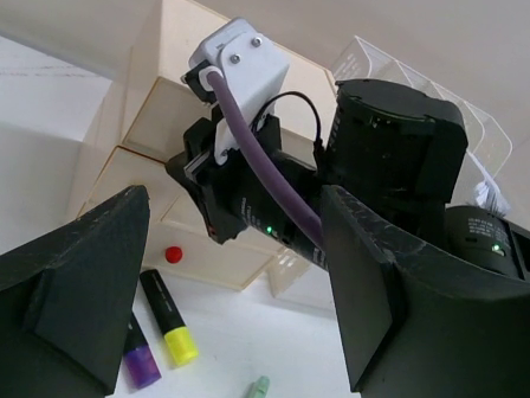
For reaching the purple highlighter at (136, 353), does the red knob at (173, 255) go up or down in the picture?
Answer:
down
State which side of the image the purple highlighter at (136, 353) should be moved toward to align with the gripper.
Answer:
right
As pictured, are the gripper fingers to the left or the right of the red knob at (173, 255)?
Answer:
right
